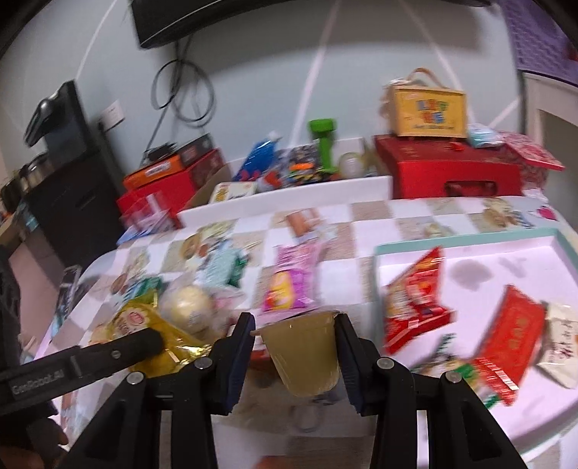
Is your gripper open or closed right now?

It is partly open, with its black fingers apart on either side of a tan object.

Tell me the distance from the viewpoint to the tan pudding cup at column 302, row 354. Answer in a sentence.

The tan pudding cup at column 302, row 354 appears at a camera distance of 3.8 inches.

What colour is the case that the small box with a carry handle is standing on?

The case is red.

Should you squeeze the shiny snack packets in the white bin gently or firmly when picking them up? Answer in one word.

Gently

